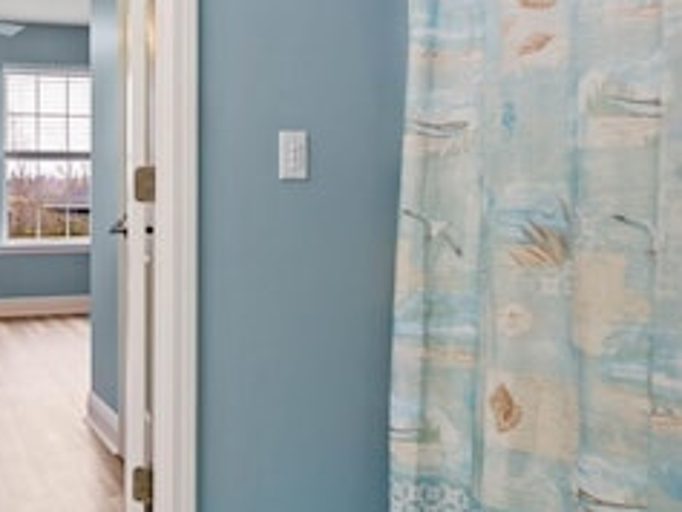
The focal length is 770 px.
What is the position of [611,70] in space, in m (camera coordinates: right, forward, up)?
(0.44, 1.47, 0.33)

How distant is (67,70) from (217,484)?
5.06m

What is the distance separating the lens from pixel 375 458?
201 centimetres

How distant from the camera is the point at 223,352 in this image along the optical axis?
1.78 m

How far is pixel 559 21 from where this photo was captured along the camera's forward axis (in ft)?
5.16

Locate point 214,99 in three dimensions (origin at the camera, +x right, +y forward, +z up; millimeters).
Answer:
(-295, 1710, 358)

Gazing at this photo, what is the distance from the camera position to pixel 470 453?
72.3 inches

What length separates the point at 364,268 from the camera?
1.95 m

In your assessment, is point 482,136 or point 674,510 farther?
point 482,136

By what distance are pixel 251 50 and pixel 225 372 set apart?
748 mm

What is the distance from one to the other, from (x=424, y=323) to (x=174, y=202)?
2.09 ft

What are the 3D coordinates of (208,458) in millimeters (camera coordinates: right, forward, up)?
(-319, 1789, -464)

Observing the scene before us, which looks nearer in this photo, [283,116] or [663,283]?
[663,283]

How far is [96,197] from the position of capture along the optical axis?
11.0 feet

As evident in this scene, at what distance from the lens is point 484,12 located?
1.72 meters

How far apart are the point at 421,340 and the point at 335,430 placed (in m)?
0.31

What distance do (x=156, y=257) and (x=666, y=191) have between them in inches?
38.6

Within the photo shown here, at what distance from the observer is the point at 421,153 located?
186cm

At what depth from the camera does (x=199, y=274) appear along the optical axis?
1.73 meters

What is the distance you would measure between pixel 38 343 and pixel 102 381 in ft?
6.59

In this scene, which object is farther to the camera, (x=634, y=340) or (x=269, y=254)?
(x=269, y=254)
